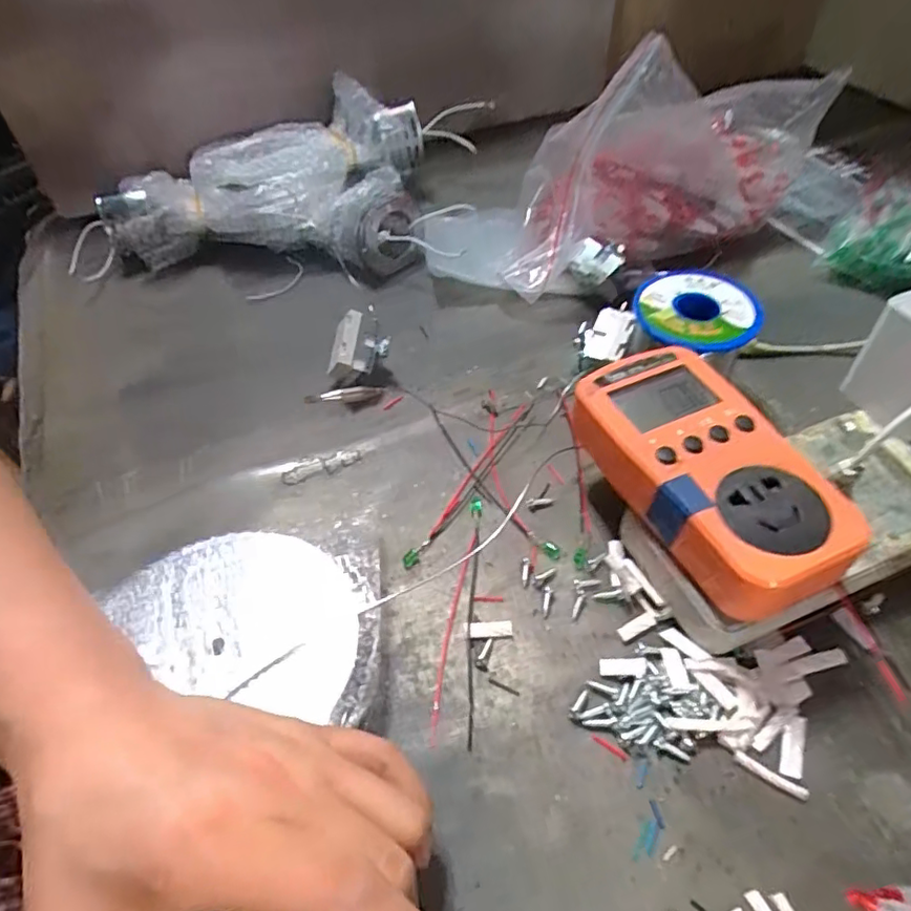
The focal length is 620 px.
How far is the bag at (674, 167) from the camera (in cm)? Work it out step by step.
Opposite edges: (506, 281), (847, 71)
True size ≈ 28.1 cm
Apparent size = √((847 - 506)² + (281 - 71)²) = 400 px
Distance = focal length · true size / apparent size = 620 · 28.1 / 400 = 43.6 cm
